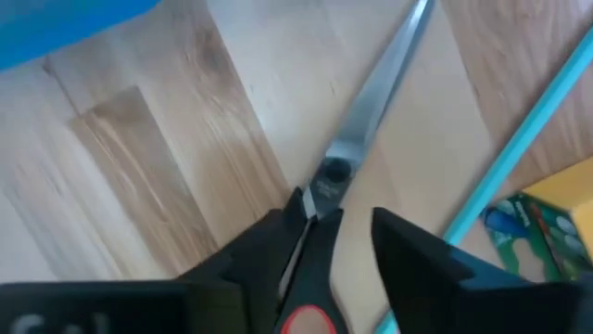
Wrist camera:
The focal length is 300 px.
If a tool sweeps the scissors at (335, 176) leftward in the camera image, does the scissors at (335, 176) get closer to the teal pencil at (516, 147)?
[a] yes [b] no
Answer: b
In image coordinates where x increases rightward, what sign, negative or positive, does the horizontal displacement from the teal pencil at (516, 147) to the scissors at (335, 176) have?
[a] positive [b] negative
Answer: b
